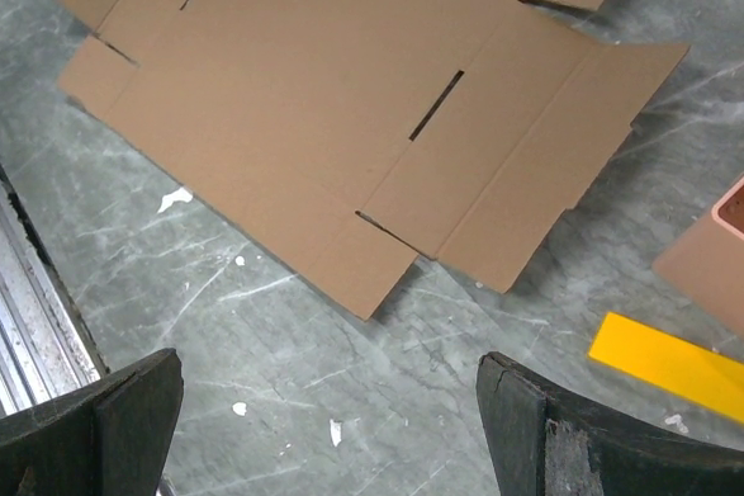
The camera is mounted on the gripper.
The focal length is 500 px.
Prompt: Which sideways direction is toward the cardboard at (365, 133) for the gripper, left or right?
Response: Right.

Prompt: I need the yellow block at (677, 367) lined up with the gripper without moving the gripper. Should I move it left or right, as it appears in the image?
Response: Left.

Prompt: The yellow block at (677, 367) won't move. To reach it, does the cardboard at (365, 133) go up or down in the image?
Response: Down.

